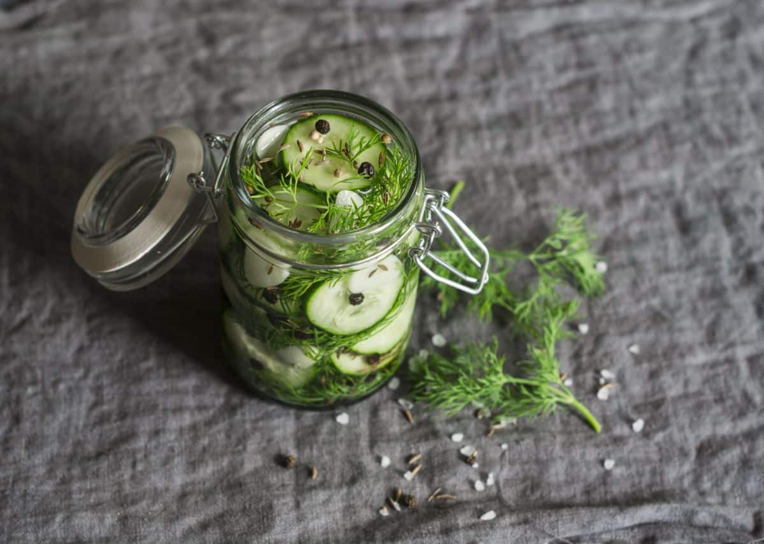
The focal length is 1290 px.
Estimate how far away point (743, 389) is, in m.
0.657
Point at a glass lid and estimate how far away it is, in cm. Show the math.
Pixel: (142, 209)
Opposite edges: (96, 278), (194, 133)
Size in the image = √((194 − 96)² + (278 − 133)²) = 175 px
Actual size ≈ 8.0 cm
Depth = focal length × actual size / size in the image = 1290 × 8.0 / 175 = 59.0 cm
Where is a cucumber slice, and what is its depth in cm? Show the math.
Pixel: (331, 142)
Opposite edges: (281, 151), (383, 152)
Size in the image = √((383 − 281)² + (152 − 151)²) = 102 px
Actual size ≈ 4.4 cm
Depth = focal length × actual size / size in the image = 1290 × 4.4 / 102 = 55.6 cm
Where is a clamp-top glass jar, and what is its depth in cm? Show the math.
Pixel: (298, 240)
Opposite edges: (94, 179), (479, 289)
Size in the image = √((479 − 94)² + (289 − 179)²) = 400 px
Actual size ≈ 17.5 cm
Depth = focal length × actual size / size in the image = 1290 × 17.5 / 400 = 56.4 cm
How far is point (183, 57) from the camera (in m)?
0.754
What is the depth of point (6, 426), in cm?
62.6
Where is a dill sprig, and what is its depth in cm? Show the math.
Pixel: (527, 320)
Opposite edges: (454, 413), (585, 217)
Size in the image = √((585 − 454)² + (413 − 217)²) = 236 px
Actual size ≈ 12.1 cm
Depth = focal length × actual size / size in the image = 1290 × 12.1 / 236 = 66.1 cm
